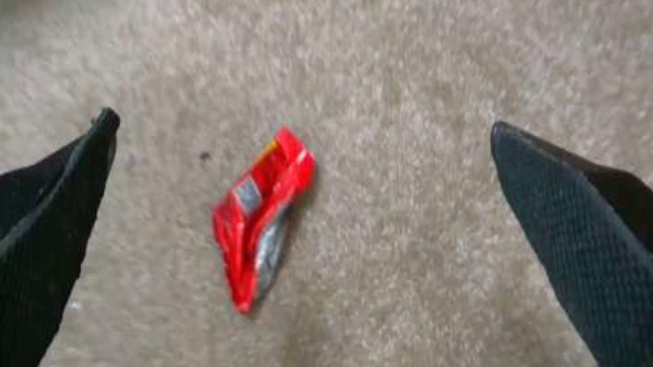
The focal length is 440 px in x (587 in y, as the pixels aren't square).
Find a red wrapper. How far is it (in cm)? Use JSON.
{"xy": [262, 216], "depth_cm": 23.3}
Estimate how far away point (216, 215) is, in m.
0.241
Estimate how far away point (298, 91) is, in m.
0.274
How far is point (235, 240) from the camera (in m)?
0.228
